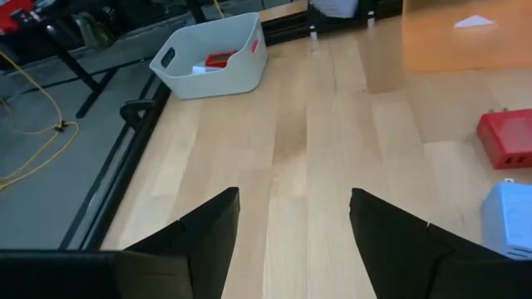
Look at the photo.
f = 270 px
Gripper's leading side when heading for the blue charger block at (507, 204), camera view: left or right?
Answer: right
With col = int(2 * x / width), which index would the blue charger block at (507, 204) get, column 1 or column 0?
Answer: column 1
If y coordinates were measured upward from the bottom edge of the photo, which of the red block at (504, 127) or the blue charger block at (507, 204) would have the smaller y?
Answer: the blue charger block
